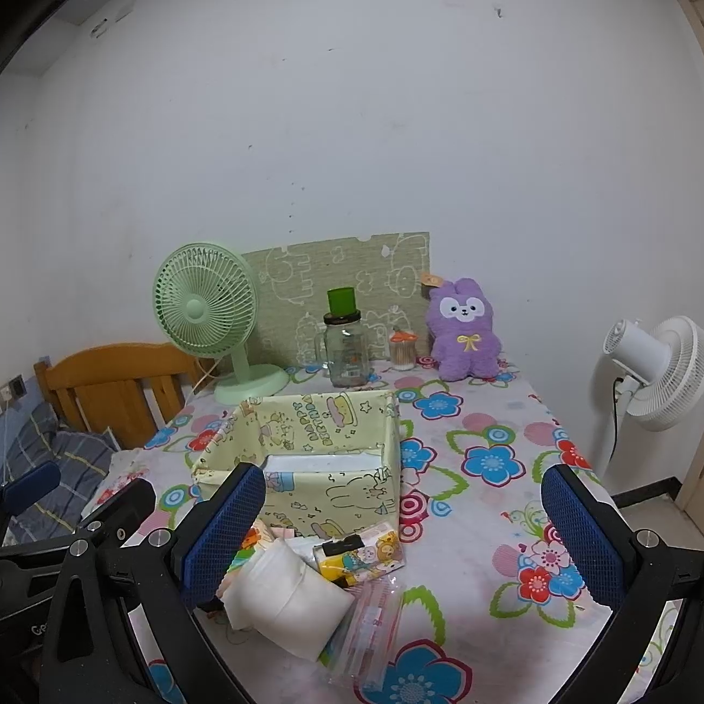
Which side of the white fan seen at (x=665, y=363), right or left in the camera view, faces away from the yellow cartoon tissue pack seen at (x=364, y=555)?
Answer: Right.
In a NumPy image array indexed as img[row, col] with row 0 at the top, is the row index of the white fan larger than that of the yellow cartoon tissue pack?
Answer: No.
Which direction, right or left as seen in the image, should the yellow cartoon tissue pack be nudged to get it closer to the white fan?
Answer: Right.
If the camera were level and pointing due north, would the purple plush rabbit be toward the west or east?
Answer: East.
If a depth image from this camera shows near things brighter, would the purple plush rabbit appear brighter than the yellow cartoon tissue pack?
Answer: No.
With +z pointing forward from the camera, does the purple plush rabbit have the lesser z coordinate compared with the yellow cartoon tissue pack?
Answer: No.
